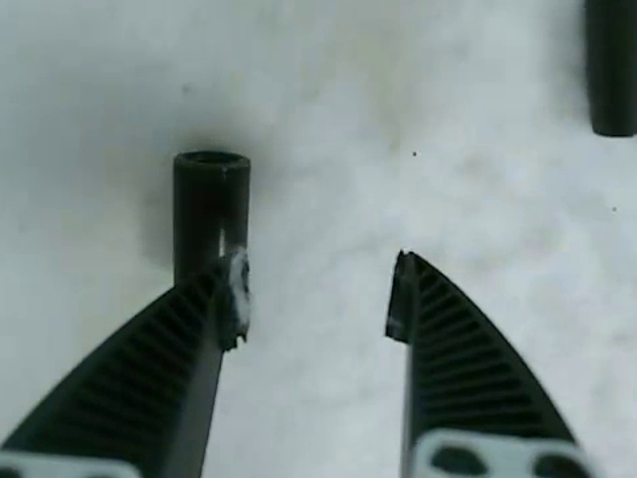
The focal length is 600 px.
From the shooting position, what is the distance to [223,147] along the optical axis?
0.164 metres

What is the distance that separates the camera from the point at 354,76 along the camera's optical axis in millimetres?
157

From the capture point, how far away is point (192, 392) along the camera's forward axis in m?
0.101

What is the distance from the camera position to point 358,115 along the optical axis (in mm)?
160

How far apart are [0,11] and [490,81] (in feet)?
0.423

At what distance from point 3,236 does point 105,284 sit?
32mm

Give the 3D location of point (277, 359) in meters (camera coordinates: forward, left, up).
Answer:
(0.187, 0.013, -0.037)

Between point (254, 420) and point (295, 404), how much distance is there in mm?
14

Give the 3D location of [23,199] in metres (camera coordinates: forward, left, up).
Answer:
(0.170, 0.085, 0.011)

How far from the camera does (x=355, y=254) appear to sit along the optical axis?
17.5 cm

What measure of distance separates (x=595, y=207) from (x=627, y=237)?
0.044ft

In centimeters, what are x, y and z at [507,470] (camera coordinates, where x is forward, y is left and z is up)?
(7.9, -2.4, -3.0)

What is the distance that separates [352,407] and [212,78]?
110mm

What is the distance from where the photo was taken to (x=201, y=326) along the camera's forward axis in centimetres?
11.2

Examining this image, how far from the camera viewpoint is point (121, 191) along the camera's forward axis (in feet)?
0.554

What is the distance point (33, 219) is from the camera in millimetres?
172

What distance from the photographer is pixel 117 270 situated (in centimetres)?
17.7

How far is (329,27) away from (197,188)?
5.4cm
